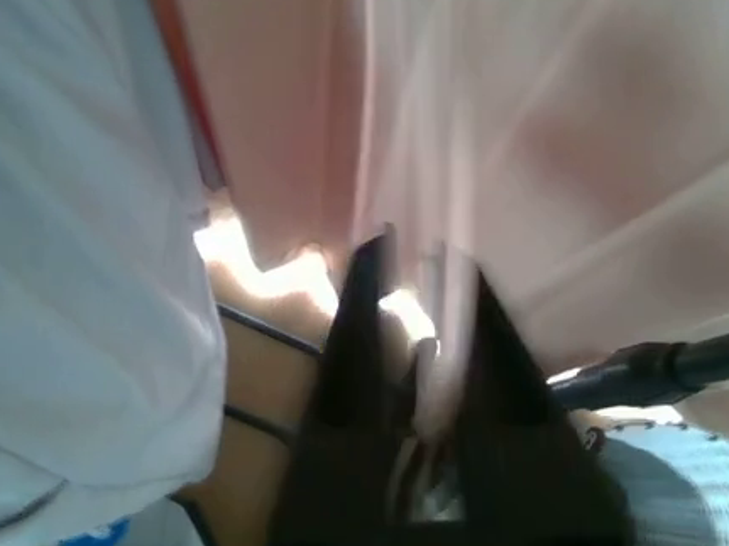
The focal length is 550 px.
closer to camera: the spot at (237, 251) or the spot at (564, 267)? The spot at (564, 267).
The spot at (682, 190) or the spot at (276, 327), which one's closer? The spot at (682, 190).
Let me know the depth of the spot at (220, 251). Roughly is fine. 104 cm.
